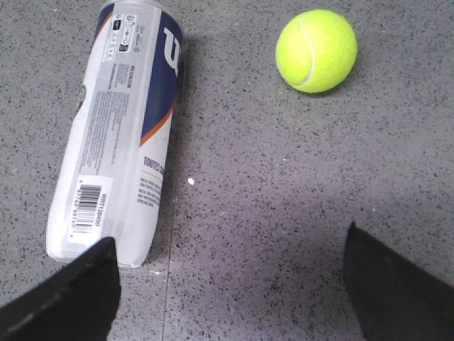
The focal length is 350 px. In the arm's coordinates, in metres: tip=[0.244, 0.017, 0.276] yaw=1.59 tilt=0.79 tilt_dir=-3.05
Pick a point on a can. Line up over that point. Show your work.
Can: pixel (109, 185)
Where the gripper would land: (250, 295)
Error right in the image: about -0.090 m
Error up in the image: about 0.067 m
Image right, in the arm's axes = (cos(yaw), sin(yaw)) = (cos(1.59), sin(1.59)) = (-0.019, 1.000)
Image up, in the arm's axes = (-sin(yaw), cos(yaw)) = (-1.000, -0.019)
Move = error right * image right + error up * image up = -0.090 * (-0.019, 1.000) + 0.067 * (-1.000, -0.019) = (-0.065, -0.091) m
New position = tip + move = (0.244, 0.017) + (-0.065, -0.091) = (0.179, -0.074) m
Distance to move = sqrt((-0.065)^2 + (-0.091)^2) = 0.112 m
Lined up already (within 0.02 m)? 0.112 >= 0.02, so no
